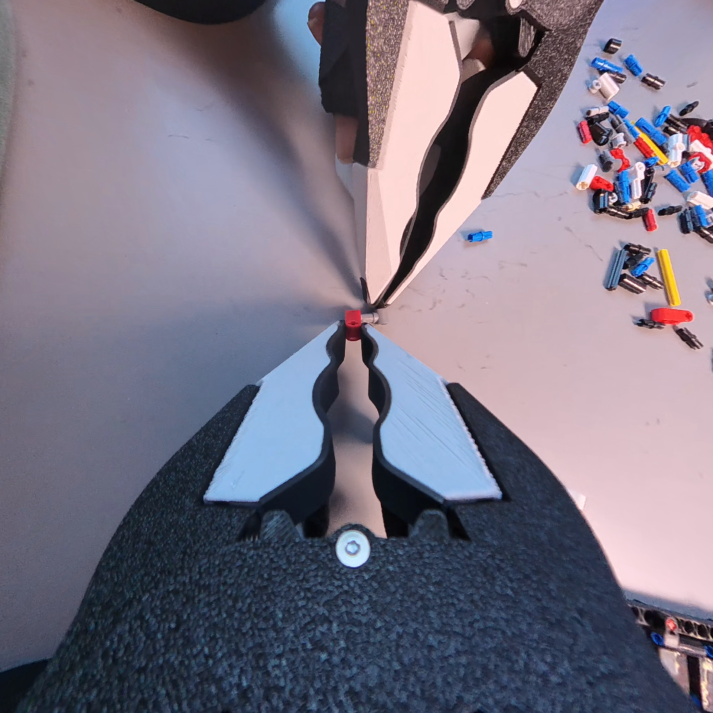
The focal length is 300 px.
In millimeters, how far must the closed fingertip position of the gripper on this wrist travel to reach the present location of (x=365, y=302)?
20

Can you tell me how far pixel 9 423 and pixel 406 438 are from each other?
16.8 cm

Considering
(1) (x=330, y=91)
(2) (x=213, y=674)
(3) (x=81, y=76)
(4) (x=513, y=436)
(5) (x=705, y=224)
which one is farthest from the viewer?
(5) (x=705, y=224)

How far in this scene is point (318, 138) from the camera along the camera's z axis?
0.176 m

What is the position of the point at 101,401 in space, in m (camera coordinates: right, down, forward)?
(-0.115, 0.020, 0.134)

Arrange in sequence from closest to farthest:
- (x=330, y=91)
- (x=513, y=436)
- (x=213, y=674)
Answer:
1. (x=213, y=674)
2. (x=513, y=436)
3. (x=330, y=91)

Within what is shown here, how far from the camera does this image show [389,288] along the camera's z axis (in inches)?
6.04

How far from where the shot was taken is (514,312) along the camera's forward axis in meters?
0.179

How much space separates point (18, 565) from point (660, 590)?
12.13 inches

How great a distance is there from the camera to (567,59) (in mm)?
111

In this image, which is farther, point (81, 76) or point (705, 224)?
point (705, 224)

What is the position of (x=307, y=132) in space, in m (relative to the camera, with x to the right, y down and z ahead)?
(-0.029, -0.132, 0.176)

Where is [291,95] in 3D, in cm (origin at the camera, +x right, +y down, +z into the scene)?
(-3.9, -15.5, 17.8)

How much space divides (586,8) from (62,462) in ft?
0.854

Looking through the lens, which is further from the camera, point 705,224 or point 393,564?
point 705,224

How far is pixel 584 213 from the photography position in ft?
0.660

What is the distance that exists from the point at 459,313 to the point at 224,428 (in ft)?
0.460

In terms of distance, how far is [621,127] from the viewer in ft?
0.704

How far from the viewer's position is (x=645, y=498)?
6.78 inches

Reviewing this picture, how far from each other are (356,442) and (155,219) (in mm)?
153

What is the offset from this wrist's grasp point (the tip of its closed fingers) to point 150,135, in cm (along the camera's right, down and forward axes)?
(-11.0, -10.3, 0.6)

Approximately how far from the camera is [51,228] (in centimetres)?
14.3

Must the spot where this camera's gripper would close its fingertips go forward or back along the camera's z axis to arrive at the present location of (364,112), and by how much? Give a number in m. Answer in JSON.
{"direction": "back", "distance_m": 0.057}

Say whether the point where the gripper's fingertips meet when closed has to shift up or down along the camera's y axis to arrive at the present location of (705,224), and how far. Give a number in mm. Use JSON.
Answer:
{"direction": "up", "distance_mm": 79}

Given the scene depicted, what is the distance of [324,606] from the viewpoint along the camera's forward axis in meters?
0.045

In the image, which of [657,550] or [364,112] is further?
[657,550]

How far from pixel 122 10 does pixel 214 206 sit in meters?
0.129
